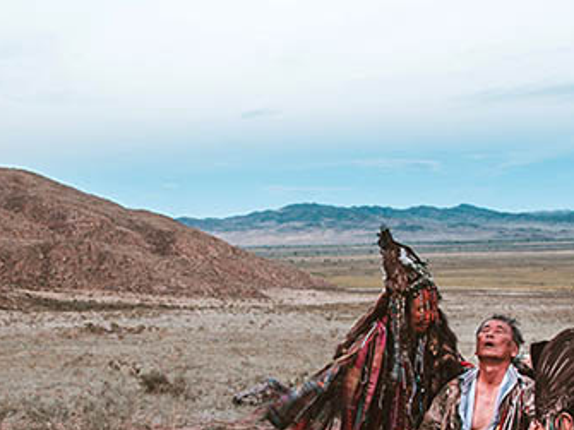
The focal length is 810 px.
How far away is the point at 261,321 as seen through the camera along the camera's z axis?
96.4 ft

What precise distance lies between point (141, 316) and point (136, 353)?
12.4 metres

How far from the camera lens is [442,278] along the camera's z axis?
213ft

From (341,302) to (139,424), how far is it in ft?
106

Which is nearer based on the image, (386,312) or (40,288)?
(386,312)

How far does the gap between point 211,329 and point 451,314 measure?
10063 millimetres

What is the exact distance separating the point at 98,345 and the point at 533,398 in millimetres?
17351

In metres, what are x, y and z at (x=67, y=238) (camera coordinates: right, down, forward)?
(-12.48, 1.39, 45.65)

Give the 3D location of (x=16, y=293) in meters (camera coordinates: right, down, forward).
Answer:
(-11.71, 3.43, 34.58)

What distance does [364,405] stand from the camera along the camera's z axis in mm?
4276

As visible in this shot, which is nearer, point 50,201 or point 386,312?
point 386,312

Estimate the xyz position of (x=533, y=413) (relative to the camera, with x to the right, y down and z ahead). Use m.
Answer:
(1.24, 1.00, 4.06)

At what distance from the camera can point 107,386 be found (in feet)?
40.8

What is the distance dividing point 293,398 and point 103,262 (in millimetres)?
39941

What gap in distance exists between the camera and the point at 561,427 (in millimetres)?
3887

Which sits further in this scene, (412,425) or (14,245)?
(14,245)

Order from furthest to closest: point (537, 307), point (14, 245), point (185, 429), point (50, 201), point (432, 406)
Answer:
1. point (50, 201)
2. point (14, 245)
3. point (537, 307)
4. point (185, 429)
5. point (432, 406)

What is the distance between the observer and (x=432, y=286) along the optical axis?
444 centimetres

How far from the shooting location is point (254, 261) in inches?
2080

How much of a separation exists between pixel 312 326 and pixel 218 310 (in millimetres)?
8098

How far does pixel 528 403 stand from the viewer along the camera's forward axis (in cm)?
410

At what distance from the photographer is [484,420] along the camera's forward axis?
415cm

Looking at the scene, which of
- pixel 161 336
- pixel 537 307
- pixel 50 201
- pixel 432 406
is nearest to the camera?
pixel 432 406
